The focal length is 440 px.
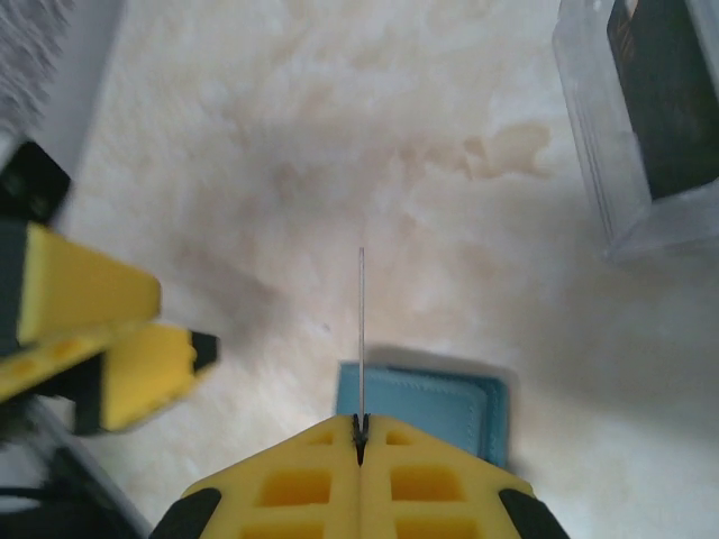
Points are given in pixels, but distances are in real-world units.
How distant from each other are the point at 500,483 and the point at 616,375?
118 millimetres

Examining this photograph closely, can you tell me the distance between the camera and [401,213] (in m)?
0.227

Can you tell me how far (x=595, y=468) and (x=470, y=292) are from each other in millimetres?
82

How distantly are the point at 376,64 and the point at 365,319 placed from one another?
0.148 m

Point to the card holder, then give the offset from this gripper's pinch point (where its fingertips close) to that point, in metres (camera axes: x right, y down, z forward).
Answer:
[449, 409], offset (0.035, 0.018, 0.082)

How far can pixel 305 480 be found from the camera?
0.070 meters

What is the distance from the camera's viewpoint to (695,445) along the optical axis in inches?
5.55

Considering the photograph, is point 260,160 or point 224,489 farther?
point 260,160

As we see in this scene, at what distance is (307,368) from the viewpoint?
0.814ft

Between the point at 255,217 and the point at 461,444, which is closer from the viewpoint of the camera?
the point at 461,444

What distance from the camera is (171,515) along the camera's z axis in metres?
0.057

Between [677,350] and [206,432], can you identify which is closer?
[677,350]

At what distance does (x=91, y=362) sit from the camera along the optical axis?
8.51 inches

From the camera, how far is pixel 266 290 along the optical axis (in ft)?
0.919

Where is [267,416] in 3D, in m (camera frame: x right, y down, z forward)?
(-0.054, 0.084, 0.260)

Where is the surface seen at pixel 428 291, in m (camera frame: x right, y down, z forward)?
(0.033, 0.008, 0.210)

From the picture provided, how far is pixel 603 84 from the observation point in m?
0.177

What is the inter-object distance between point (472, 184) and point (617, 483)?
13.2 cm
